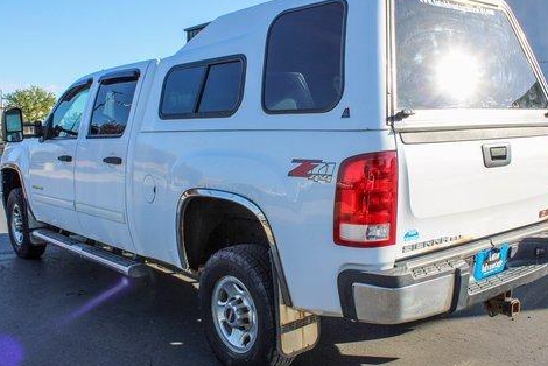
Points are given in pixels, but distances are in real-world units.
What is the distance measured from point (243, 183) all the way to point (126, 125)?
1.70 m

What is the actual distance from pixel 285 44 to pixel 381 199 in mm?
1200

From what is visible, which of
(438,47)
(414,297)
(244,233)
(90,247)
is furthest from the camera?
(90,247)

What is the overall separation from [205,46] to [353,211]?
187 centimetres

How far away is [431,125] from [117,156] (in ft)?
8.70

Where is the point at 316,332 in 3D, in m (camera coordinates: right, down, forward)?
(0.26, 0.91, 3.61)

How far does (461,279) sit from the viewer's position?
3.13 meters

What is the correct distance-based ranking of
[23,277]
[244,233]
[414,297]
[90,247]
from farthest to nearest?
[23,277], [90,247], [244,233], [414,297]

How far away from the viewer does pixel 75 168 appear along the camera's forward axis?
216 inches

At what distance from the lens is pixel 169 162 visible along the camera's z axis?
4181mm

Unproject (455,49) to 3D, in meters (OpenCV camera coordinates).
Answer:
(1.12, -0.82, 3.67)

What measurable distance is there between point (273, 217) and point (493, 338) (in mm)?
2178

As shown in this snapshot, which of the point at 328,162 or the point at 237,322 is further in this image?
the point at 237,322

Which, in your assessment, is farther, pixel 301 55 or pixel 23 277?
pixel 23 277

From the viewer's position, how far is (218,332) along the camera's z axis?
3910mm

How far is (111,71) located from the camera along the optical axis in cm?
527

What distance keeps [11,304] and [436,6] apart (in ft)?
14.4

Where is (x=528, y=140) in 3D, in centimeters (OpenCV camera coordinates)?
(163, -27, 380)

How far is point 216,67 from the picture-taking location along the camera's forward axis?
4060 mm

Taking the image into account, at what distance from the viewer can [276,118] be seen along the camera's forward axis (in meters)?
3.44

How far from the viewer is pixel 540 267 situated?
3.75m

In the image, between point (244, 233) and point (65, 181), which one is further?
point (65, 181)

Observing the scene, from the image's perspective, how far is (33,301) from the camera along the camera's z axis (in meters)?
5.52
